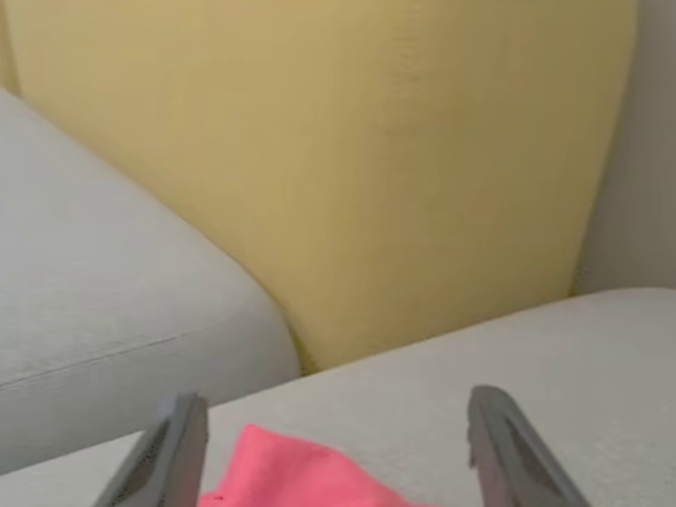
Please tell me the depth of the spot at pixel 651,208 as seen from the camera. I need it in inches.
26.7 inches or so.

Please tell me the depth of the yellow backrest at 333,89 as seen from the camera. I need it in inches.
The camera is 21.0 inches from the yellow backrest at 333,89.

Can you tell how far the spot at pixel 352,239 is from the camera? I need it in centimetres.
I'd say 56.2 centimetres.

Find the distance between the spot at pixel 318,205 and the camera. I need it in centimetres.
57.7 centimetres or so.

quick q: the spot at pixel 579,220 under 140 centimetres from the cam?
yes

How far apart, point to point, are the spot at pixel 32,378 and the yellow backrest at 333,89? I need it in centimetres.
approx 30.4 centimetres

